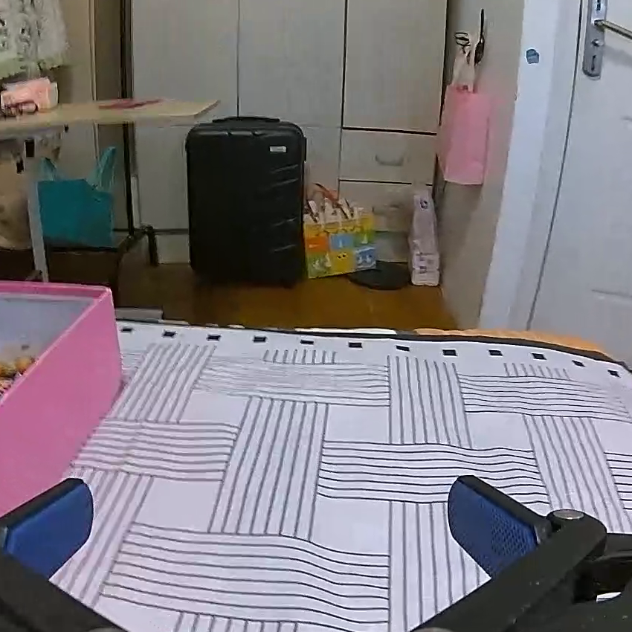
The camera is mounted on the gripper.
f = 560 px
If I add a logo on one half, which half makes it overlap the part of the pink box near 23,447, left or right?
left

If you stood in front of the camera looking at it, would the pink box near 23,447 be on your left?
no

